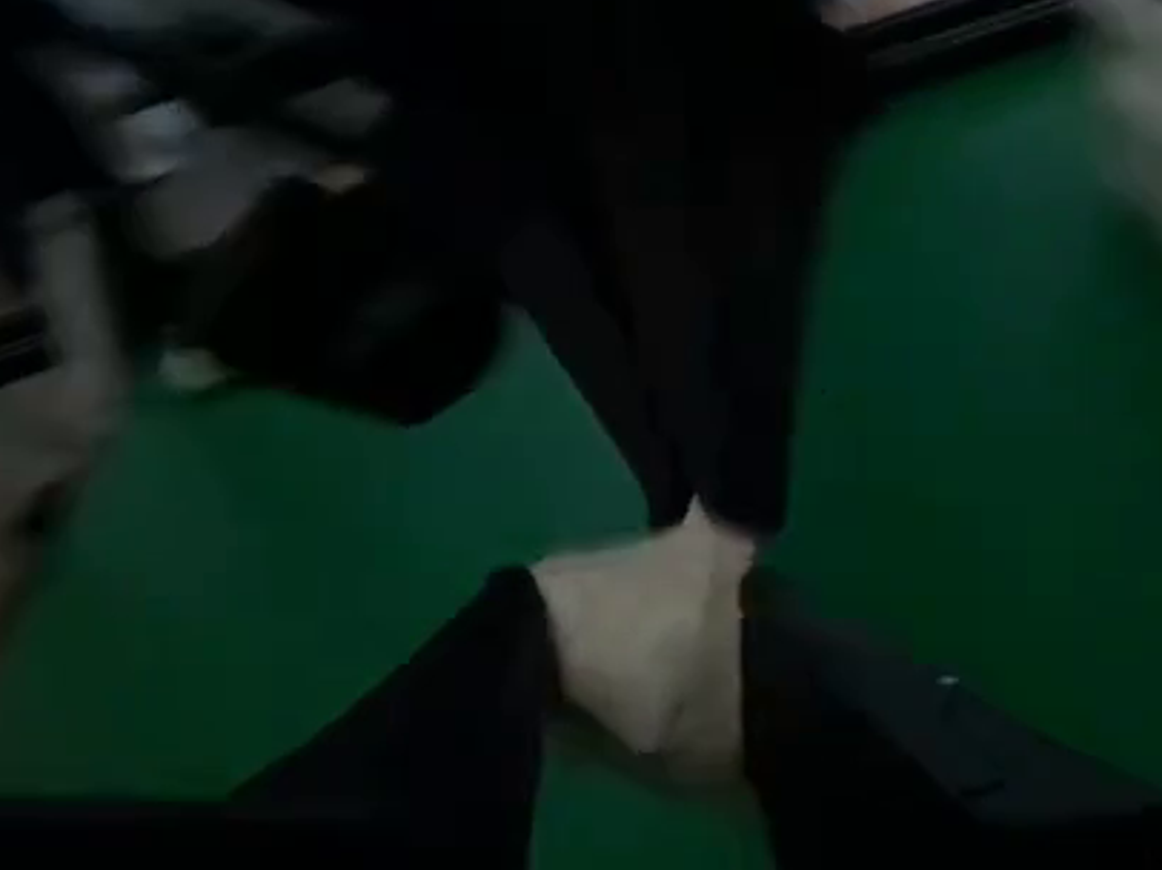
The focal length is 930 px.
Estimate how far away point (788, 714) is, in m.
0.085
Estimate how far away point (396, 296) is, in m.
0.182
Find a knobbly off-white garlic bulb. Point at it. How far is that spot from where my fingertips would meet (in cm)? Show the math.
Where the fingertips would meet: at (644, 611), depth: about 10.9 cm
Knobbly off-white garlic bulb: at (633, 642), depth: about 9.7 cm
Forward = object depth - fingertip depth = 9.7 - 10.9 = -1.2 cm
Right of the fingertips: about -0.2 cm
Down from the fingertips: about 0.1 cm
Total distance = sqrt(forward^2 + right^2 + down^2) = sqrt((-1.2)^2 + (-0.2)^2 + 0.1^2) = 1.2 cm
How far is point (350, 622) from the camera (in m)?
0.361
